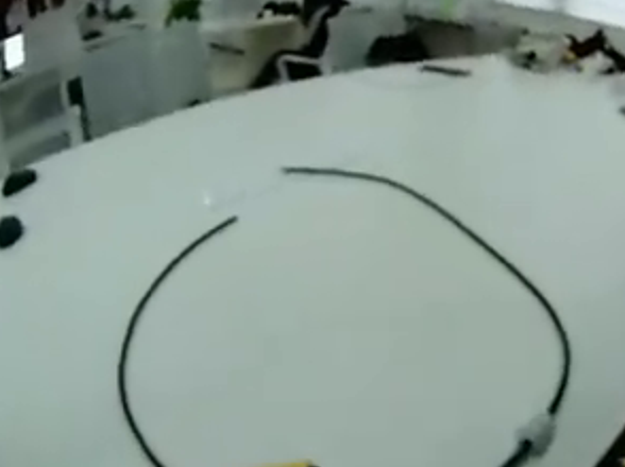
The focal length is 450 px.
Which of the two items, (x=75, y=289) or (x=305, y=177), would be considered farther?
(x=305, y=177)

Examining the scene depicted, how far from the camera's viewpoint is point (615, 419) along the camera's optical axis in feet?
0.91

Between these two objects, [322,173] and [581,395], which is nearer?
[581,395]

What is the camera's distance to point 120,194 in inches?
29.47

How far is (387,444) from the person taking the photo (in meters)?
0.31

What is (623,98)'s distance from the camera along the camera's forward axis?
1129 millimetres

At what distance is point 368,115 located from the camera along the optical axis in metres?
0.96

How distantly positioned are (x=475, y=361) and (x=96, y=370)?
370 millimetres

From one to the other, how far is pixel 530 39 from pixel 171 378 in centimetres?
154.8

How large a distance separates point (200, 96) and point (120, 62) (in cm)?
30.8

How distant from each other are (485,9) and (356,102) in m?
1.93

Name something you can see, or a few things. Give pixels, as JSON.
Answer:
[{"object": "small pale cable gland", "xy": [536, 434]}]

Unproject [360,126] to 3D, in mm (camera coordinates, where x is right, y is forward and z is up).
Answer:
(90, 899, 217)

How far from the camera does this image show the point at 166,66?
1.35 meters

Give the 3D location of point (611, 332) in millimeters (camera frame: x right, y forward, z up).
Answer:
(284, 358, -96)

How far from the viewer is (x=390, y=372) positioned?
1.202ft

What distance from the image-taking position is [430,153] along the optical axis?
0.75 metres

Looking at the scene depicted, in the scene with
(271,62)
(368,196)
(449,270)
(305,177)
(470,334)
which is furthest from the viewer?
(271,62)
